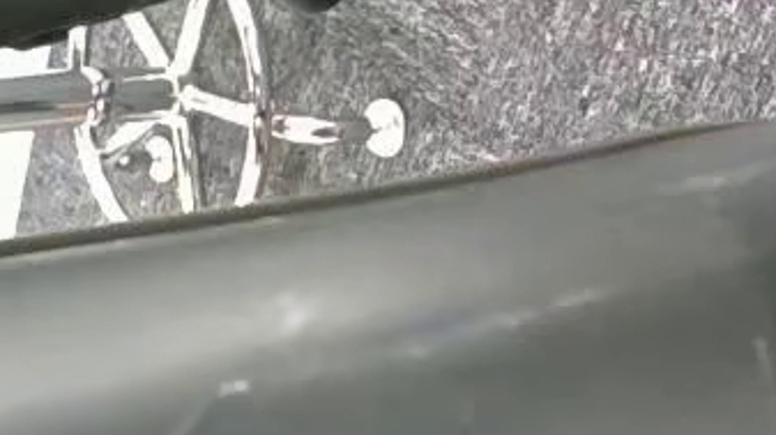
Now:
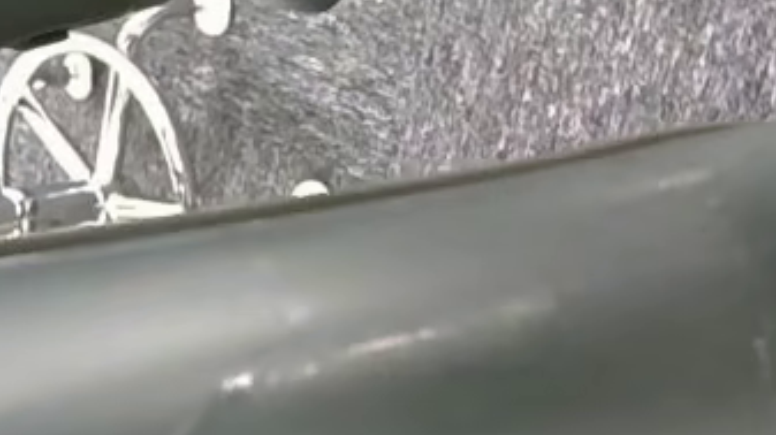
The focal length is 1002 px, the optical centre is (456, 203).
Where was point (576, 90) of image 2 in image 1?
[672, 48]
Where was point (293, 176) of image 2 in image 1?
[368, 91]
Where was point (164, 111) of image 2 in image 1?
[248, 8]
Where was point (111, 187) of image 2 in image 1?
[188, 78]
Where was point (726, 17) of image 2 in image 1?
out of view
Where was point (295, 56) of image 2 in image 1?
out of view
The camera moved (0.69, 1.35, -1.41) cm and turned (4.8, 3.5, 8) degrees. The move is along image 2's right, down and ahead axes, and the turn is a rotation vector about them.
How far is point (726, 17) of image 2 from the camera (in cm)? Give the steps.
In image 1: out of view, so can't triangulate
Depth ≈ 58.2 cm
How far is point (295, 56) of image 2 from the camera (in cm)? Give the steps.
In image 1: out of view, so can't triangulate
Depth ≈ 77.7 cm
